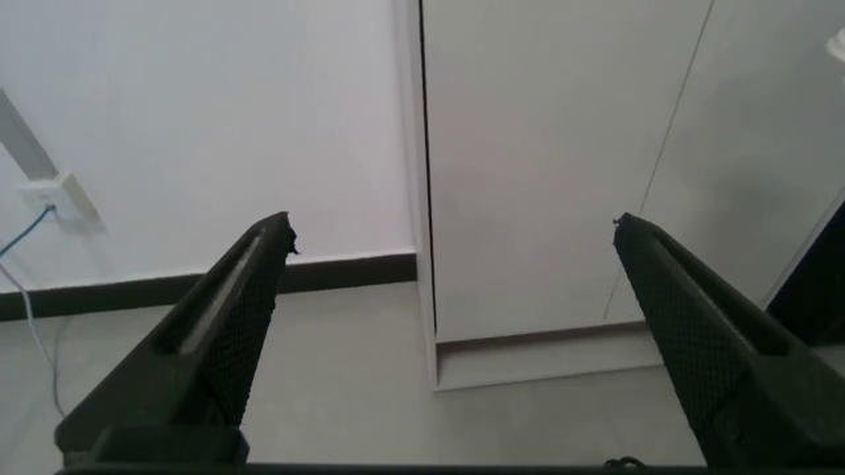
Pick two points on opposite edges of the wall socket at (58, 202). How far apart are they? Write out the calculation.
Real span ≈ 5.9 cm
Endpoints: (53, 179), (62, 219)
Apparent span = √((62 - 53)² + (219 - 179)²) = 41 px
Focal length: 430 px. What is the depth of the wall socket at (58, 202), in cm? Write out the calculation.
Distance from the camera = focal length · real span / apparent span = 430 · 5.9 / 41 = 61.9 cm
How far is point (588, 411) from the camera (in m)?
0.619
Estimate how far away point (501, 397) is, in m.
0.637
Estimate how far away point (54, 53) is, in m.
0.525
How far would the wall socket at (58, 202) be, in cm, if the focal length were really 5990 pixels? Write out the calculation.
Distance from the camera = focal length · real span / apparent span = 5990 · 5.9 / 41 = 862.0 cm
